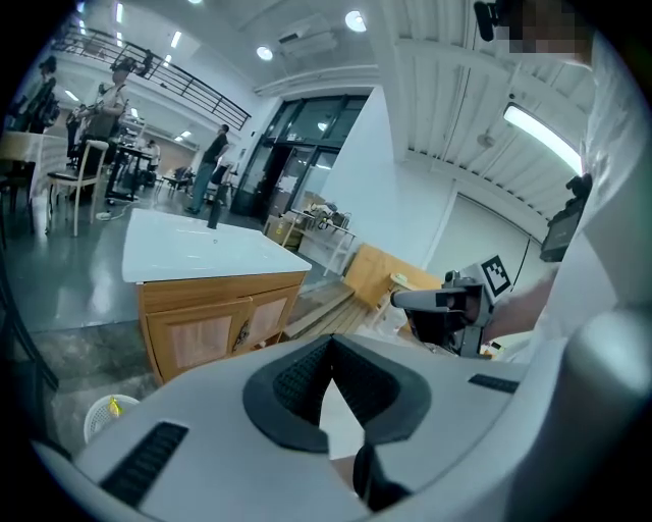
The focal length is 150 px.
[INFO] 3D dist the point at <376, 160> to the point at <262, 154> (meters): 3.6
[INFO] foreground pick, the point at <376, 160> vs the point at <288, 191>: point at <376, 160>
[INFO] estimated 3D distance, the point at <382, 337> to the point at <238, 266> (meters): 1.9
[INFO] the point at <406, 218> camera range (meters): 2.5
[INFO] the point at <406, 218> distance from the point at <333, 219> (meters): 1.3
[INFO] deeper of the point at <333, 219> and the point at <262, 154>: point at <262, 154>
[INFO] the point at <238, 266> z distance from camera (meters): 0.4
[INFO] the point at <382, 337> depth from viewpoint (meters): 1.8
